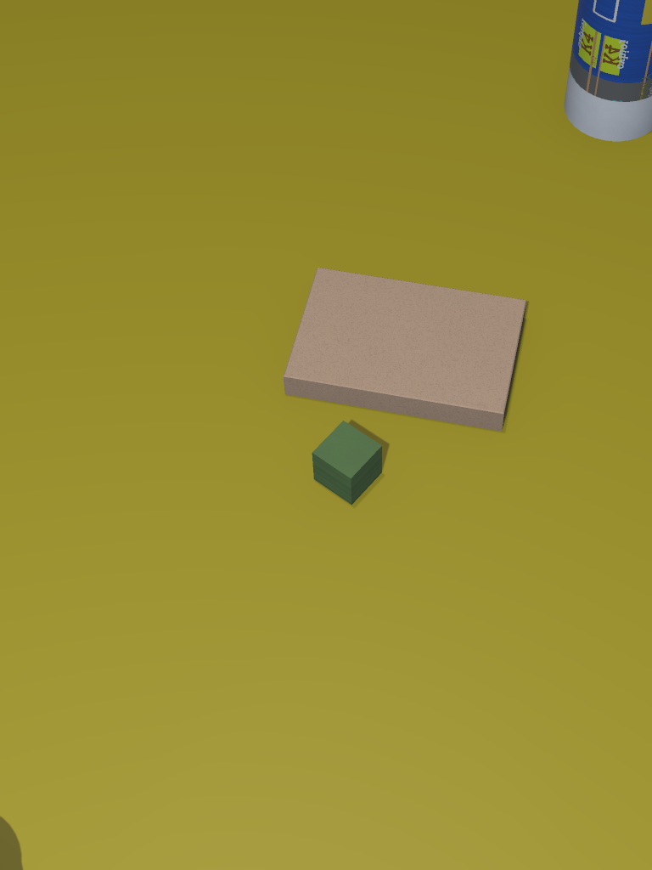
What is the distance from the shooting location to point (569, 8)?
1.163 meters

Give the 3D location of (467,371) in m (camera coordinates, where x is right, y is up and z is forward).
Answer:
(0.094, 0.042, 0.927)

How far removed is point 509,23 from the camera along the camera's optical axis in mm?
1155

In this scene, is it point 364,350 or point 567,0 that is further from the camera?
point 567,0

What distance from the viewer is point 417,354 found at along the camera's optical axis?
93.7cm

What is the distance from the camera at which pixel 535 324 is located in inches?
38.41

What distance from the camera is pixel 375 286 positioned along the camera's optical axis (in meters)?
0.972

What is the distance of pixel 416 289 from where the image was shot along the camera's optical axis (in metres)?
0.969

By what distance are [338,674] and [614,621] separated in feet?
0.559

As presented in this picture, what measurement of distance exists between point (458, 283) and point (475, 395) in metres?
0.117

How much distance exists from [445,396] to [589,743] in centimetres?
24.5

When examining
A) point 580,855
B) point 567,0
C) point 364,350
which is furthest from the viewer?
point 567,0

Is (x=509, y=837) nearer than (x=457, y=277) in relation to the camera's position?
Yes

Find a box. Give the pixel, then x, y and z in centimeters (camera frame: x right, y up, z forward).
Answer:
(407, 348), at (5.5, 5.8, 94.0)

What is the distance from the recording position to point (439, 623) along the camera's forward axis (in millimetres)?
848

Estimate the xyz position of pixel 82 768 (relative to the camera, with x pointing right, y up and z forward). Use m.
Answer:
(-0.140, -0.192, 0.803)

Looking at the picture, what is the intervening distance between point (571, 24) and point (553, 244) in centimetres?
24.5

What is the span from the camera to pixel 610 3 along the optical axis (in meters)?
0.976
